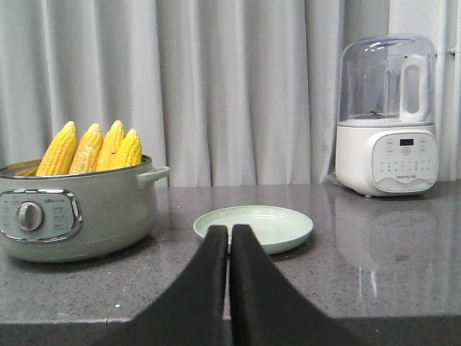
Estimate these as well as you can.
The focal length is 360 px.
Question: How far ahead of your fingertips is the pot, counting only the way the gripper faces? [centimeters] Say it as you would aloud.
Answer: thirty-three centimetres

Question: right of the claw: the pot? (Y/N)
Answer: N

